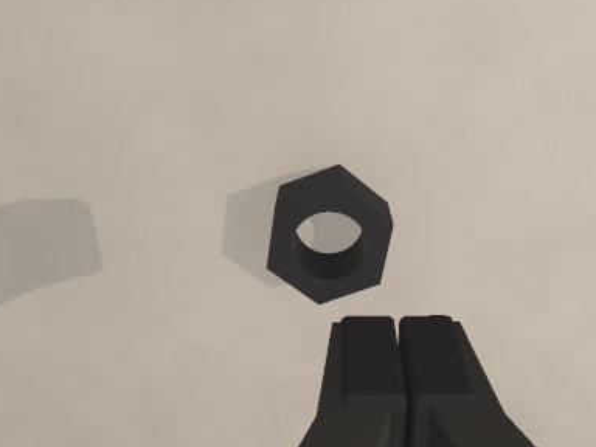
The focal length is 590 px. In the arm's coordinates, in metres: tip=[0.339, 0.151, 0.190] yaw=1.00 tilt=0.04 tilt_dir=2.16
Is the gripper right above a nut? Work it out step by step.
Nut: pixel (329, 267)
Spot straight below the gripper: (360, 177)
Gap right in the picture ~ -0.011 m
Gap up in the picture ~ -0.029 m
Picture right, in the arm's axes = (cos(yaw), sin(yaw)) = (cos(1.00), sin(1.00)) = (0.540, 0.841)
Picture up, in the arm's axes = (-sin(yaw), cos(yaw)) = (-0.841, 0.540)
Move = gap right * picture right + gap up * picture up = -0.011 * (0.540, 0.841) + (-0.029) * (-0.841, 0.540) = (0.018, -0.025) m
Goal = tip + move = (0.339, 0.151) + (0.018, -0.025) = (0.357, 0.126) m
Distance to move = sqrt(0.018**2 + (-0.025)**2) = 0.031 m
Lined up (within 0.02 m)? 0.031 >= 0.02, so no
